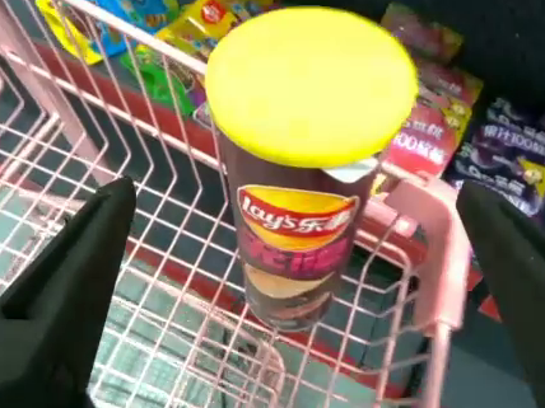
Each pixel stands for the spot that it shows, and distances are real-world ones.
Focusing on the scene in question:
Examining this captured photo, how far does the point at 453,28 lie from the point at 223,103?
0.533 meters

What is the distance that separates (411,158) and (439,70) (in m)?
0.175

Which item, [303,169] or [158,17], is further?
[158,17]

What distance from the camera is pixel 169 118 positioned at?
0.502m

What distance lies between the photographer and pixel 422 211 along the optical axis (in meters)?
0.233

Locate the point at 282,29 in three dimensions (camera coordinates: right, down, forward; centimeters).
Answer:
(0.4, -6.2, 14.8)

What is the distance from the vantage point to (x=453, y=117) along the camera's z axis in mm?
492

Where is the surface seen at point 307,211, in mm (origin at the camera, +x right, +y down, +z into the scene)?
(13, 3, 150)

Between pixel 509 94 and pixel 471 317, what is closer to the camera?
pixel 509 94

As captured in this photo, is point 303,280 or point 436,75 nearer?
point 303,280

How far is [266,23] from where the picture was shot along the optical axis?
149 mm

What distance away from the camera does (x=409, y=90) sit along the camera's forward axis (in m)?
0.135

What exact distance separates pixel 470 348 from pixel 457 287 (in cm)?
71.5

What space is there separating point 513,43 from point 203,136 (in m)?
0.413

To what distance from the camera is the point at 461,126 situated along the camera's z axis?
48.9 centimetres

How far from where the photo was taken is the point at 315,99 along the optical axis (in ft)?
0.432

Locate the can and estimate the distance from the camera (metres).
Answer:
(301,249), 0.176 metres

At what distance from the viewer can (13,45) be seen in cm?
35.3
